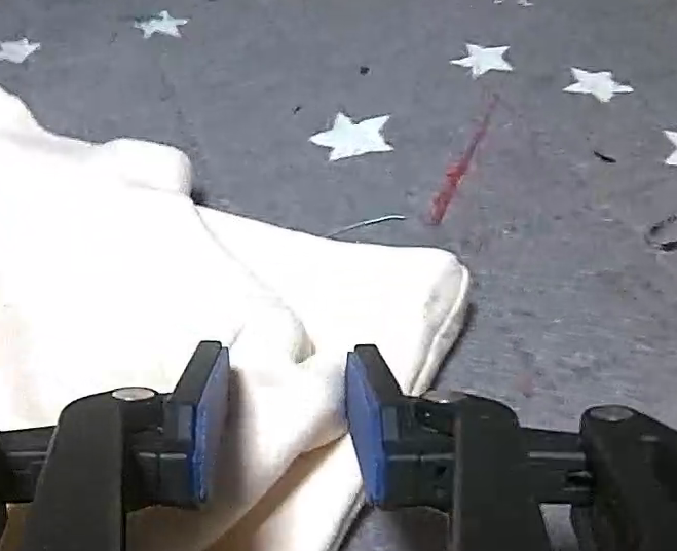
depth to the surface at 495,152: 250 mm
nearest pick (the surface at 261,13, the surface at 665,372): the surface at 665,372
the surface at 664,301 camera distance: 202 mm
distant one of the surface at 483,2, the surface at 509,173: the surface at 483,2
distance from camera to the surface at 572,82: 280 mm
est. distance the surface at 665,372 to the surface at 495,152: 99 mm
